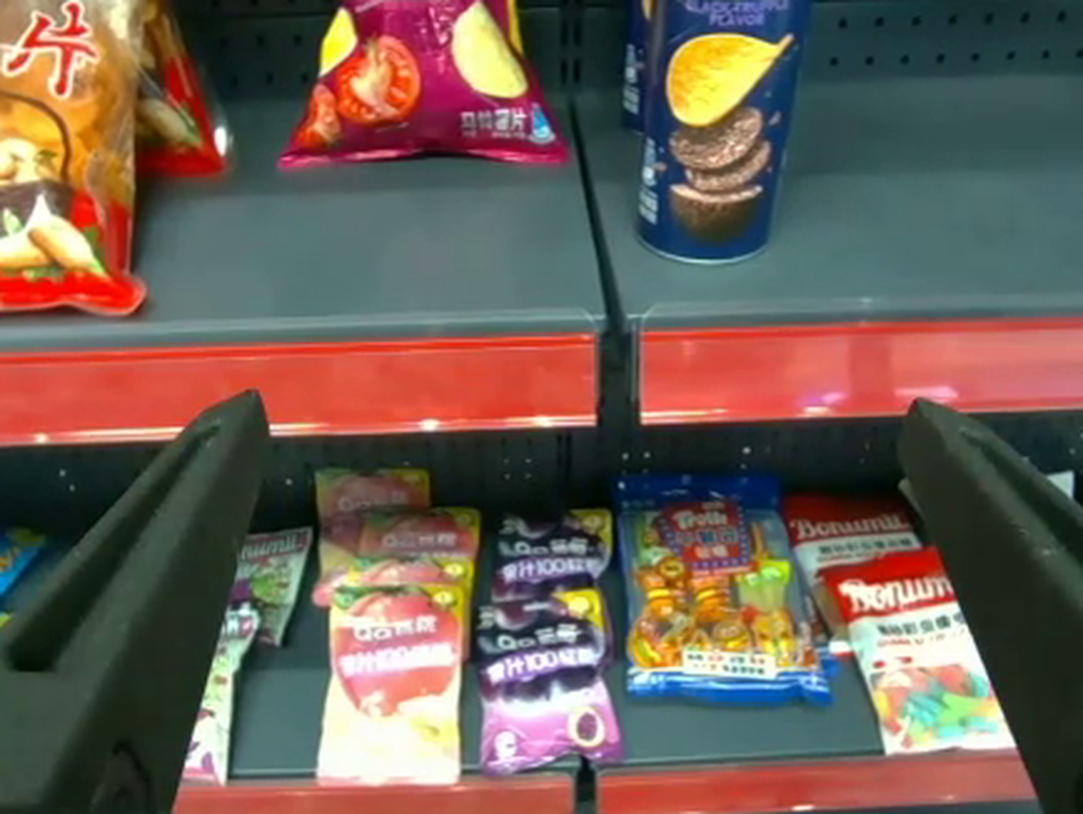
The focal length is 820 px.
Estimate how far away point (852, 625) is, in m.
0.69
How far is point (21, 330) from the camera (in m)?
0.36
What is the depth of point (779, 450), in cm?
79.6
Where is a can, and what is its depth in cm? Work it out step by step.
Pixel: (724, 38)
Endpoints: (645, 121), (787, 133)
Apparent span = sqrt((787 - 645)^2 + (133 - 121)^2) = 143 px
Physical span ≈ 6.2 cm
Distance from the camera = focal length * physical span / apparent span = 820 * 6.2 / 143 = 35.6 cm
